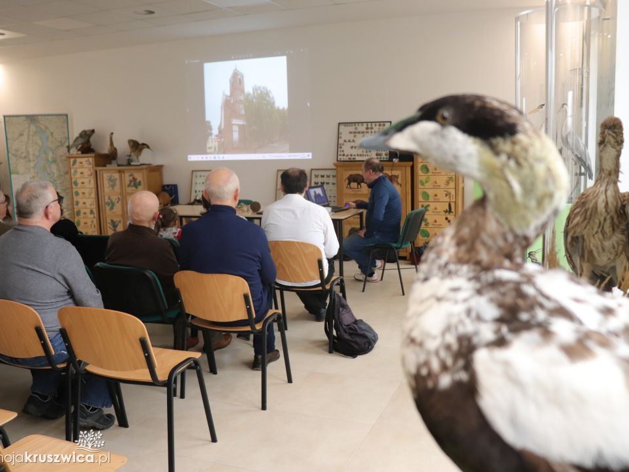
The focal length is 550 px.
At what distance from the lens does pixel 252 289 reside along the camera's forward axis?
10.6ft

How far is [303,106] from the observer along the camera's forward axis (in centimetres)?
803

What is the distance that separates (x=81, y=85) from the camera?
9570mm

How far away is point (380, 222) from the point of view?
5.58 m

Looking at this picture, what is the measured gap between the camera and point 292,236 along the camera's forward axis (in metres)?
4.06

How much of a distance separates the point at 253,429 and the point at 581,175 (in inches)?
77.7

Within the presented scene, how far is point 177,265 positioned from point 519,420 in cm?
324

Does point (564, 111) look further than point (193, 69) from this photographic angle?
No

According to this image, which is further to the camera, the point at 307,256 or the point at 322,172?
the point at 322,172

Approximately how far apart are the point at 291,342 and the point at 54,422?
1691mm

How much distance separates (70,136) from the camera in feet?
32.3

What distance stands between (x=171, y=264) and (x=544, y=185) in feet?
10.5

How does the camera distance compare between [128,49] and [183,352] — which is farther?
[128,49]

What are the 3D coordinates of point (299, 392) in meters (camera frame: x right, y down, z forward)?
(-0.09, 0.92, 3.27)

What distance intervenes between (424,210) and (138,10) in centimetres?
420

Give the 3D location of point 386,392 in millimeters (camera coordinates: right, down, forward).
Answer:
(422, 912, 3221)

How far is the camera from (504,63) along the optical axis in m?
6.79

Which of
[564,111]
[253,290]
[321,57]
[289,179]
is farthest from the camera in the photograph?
[321,57]

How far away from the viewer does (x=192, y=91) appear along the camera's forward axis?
8730 millimetres

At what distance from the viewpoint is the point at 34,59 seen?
389 inches

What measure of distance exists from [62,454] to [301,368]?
2.04m

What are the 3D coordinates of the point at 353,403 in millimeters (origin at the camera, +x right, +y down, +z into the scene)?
(218, 939, 3098)

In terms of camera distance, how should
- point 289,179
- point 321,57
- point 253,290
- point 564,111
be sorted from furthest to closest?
point 321,57
point 289,179
point 253,290
point 564,111
